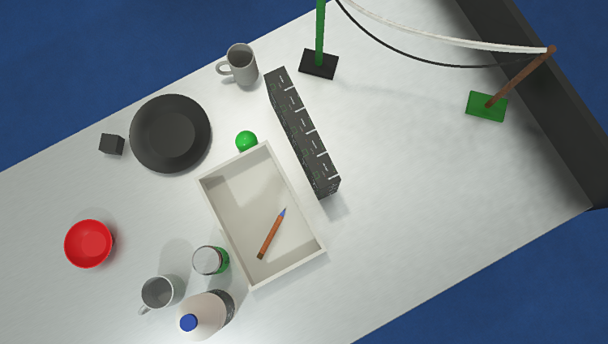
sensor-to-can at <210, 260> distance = 3.5ft
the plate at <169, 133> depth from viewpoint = 4.1ft
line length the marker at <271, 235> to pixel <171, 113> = 1.4ft
